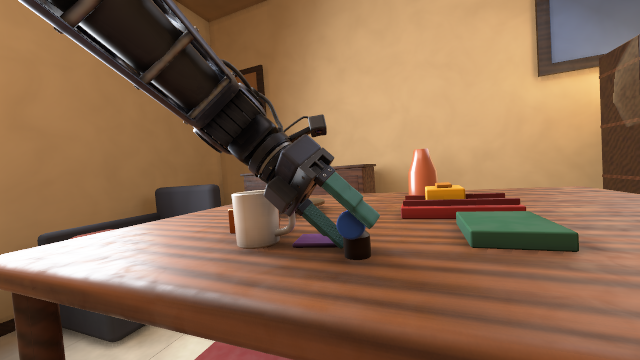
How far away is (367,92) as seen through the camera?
2654 mm

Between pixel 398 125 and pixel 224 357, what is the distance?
2.330 metres

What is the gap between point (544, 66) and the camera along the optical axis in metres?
2.070

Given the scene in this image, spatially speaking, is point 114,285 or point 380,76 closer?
point 114,285

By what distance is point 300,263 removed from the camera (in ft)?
1.055

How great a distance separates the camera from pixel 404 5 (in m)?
2.469

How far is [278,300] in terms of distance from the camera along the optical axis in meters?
0.232

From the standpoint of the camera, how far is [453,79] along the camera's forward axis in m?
2.353

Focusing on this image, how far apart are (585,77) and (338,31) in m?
2.209

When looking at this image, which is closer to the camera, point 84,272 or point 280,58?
point 84,272

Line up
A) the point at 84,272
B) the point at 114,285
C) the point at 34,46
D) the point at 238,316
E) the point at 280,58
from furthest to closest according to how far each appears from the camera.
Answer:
the point at 280,58 → the point at 34,46 → the point at 84,272 → the point at 114,285 → the point at 238,316

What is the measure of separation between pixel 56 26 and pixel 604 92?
2.712 metres

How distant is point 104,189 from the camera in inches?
85.05

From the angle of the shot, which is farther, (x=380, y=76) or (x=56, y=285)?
(x=380, y=76)

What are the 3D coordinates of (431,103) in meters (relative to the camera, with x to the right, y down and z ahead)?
(1.085, -0.744, 2.434)

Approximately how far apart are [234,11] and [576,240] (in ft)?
12.805

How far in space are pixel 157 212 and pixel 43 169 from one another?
32.16 inches

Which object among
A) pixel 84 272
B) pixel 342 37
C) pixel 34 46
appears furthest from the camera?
pixel 342 37

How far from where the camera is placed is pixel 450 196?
20.60 inches

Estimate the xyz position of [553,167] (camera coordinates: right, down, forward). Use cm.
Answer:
(197.9, -10.6, 212.0)

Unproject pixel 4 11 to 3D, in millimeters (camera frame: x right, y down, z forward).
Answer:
(-2125, -1135, 1685)

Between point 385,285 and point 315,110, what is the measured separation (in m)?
2.791

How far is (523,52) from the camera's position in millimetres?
2147
